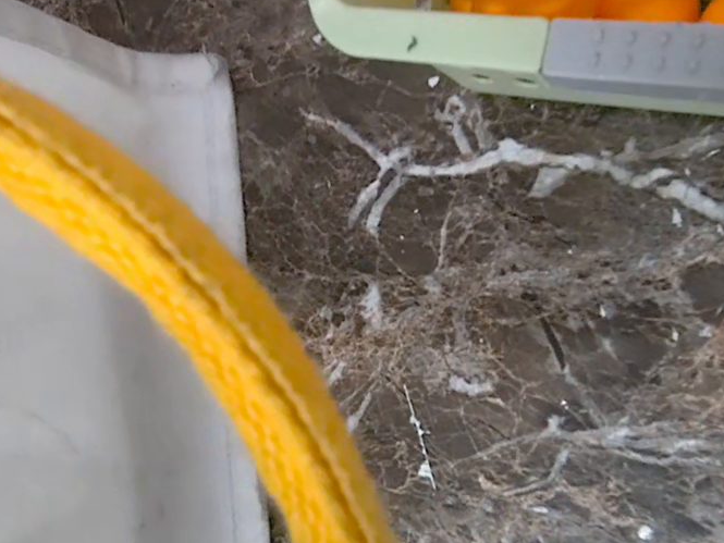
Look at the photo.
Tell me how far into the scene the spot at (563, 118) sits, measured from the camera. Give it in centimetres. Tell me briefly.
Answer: Maybe 23.6 centimeters.
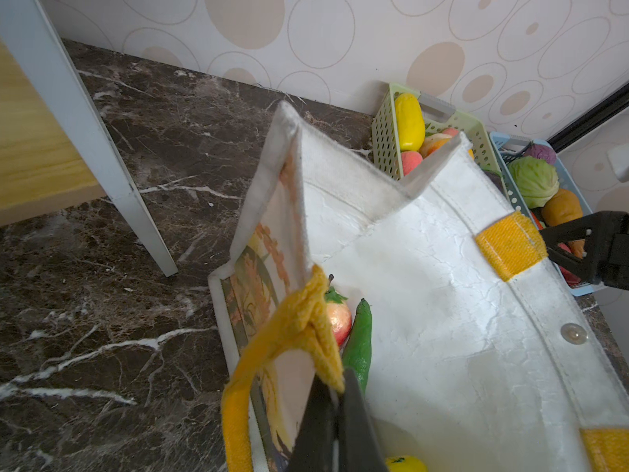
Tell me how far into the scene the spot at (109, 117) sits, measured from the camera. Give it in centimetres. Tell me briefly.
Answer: Maybe 35.0 centimeters.
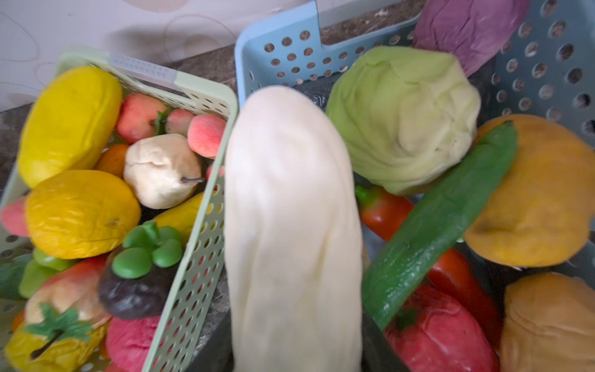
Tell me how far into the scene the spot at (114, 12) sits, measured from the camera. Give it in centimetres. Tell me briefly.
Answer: Maybe 23.1 centimeters.
